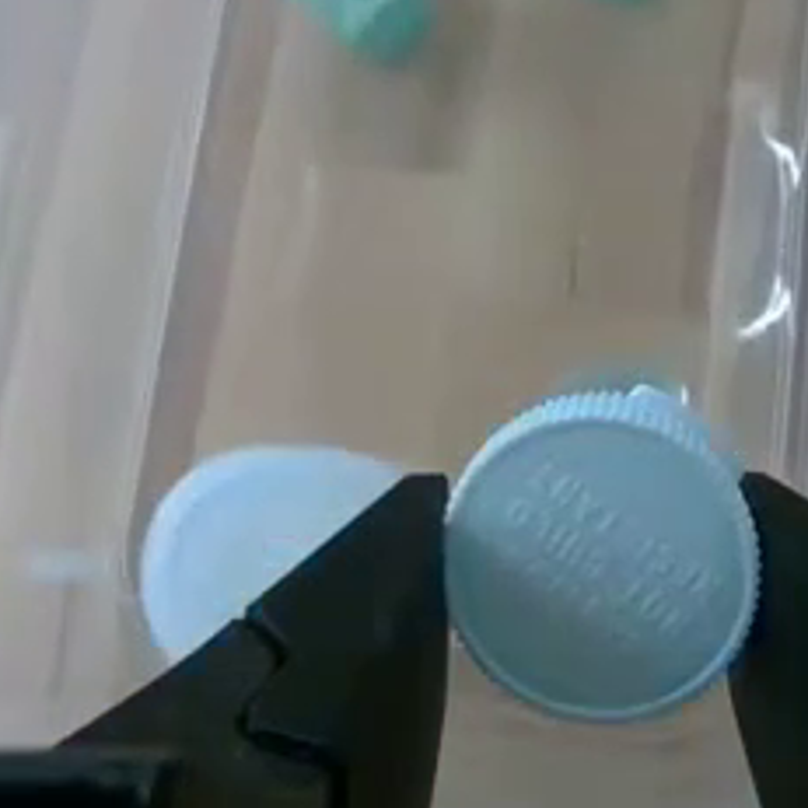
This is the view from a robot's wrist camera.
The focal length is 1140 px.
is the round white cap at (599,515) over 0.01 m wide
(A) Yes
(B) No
A

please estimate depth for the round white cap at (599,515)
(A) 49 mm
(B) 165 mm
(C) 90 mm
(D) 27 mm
C

